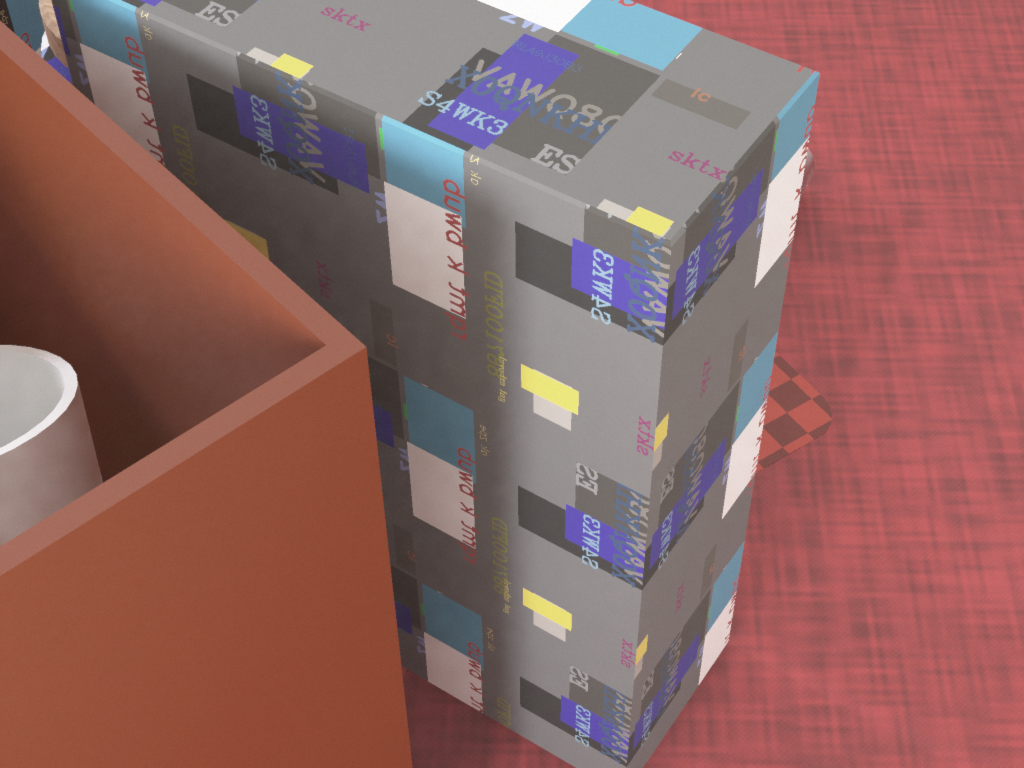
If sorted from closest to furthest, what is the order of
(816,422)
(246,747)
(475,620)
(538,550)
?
(246,747) → (538,550) → (475,620) → (816,422)

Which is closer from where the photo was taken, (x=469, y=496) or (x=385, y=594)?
(x=385, y=594)

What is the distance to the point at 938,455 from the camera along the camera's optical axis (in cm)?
56.6

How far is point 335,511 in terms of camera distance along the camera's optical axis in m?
0.327

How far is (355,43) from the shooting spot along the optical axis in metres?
0.360

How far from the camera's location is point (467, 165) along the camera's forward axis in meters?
0.338

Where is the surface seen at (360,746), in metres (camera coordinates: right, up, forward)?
(-0.035, -0.084, 0.393)

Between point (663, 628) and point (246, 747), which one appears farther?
point (663, 628)

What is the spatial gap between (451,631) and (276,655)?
0.458ft

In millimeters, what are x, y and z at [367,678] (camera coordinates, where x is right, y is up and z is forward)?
(-32, -65, 376)

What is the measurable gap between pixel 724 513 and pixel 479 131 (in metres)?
0.148

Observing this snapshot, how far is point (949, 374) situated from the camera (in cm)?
59.0

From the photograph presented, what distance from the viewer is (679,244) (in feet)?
1.058

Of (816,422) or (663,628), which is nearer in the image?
(663,628)

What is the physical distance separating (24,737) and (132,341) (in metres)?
0.121

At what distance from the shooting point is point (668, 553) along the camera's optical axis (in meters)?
0.412

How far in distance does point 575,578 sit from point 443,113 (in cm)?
13.1

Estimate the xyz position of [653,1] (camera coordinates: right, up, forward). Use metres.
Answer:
(0.061, 0.166, 0.733)

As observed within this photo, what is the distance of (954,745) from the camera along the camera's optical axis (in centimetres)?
49.5

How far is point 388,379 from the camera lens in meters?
0.409

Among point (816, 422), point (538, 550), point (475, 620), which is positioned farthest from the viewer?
point (816, 422)

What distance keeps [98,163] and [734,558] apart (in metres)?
0.217

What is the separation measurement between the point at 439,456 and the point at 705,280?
101mm
